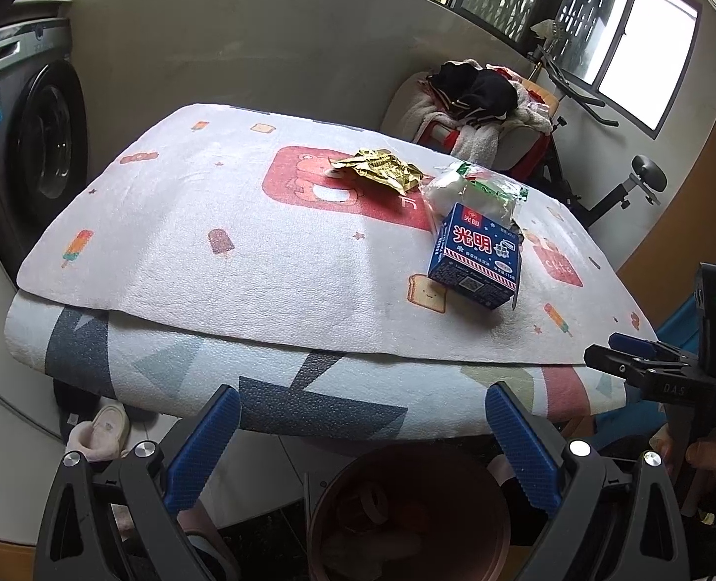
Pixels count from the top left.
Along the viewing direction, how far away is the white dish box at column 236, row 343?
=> I can't find the white dish box in this picture.
